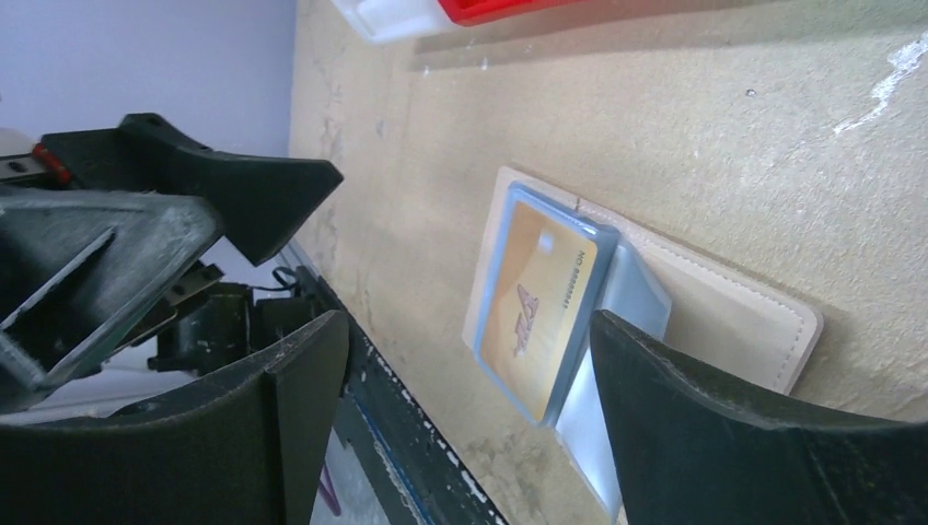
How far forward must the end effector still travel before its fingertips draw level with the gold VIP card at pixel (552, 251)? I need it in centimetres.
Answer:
5
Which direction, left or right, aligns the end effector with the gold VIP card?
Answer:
right
